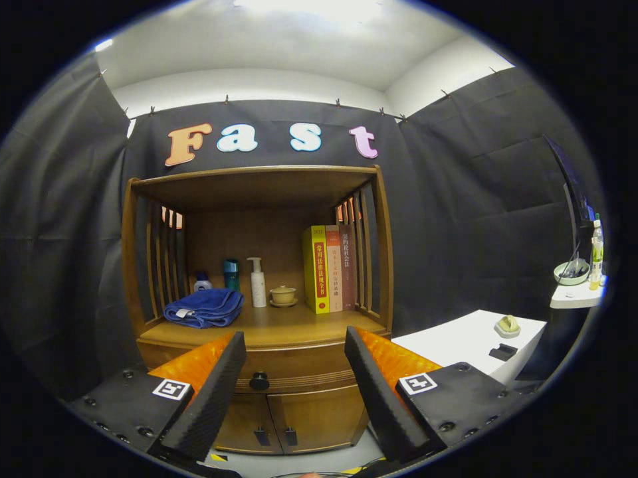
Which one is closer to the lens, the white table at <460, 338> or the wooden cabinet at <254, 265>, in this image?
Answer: The white table
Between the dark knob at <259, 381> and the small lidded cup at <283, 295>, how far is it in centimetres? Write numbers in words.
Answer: Thirty-nine centimetres
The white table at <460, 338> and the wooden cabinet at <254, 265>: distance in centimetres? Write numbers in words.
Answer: Seventy-eight centimetres
